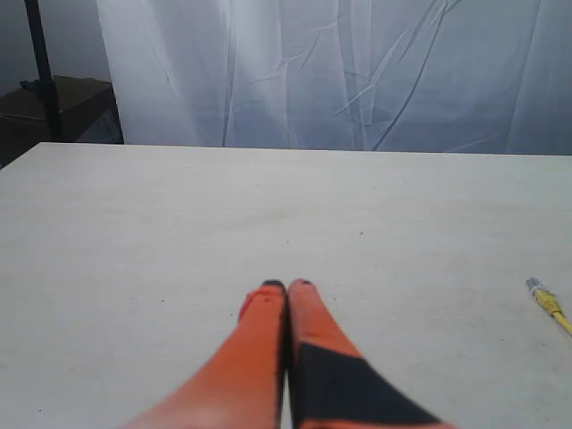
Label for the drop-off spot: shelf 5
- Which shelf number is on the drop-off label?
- The label says shelf 5.
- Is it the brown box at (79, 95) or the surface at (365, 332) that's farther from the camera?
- the brown box at (79, 95)
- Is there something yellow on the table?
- Yes, a thin yellow object lies on the table at the right.
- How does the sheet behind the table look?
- It has wrinkles and creases running across it.
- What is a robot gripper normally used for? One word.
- Grasping
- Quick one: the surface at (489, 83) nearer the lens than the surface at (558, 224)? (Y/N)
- N
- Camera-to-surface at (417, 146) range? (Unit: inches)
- 33.4 inches
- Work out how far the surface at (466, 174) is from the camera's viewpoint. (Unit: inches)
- 24.8 inches
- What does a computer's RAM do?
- RAM temporarily holds the data and programs a computer is currently using.
